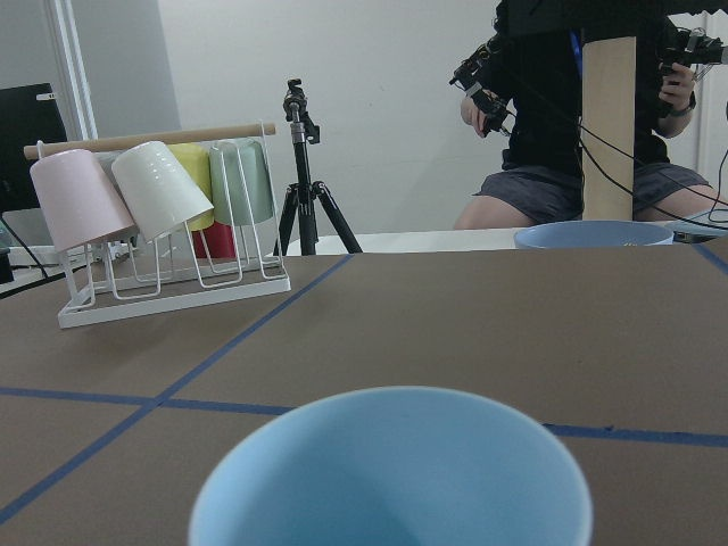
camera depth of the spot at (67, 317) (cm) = 50.8
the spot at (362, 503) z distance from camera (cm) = 17.2
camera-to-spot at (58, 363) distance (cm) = 42.3
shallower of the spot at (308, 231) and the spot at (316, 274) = spot at (316, 274)
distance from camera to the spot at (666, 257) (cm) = 54.5
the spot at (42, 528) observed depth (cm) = 23.3
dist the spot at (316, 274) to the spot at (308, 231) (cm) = 24.5
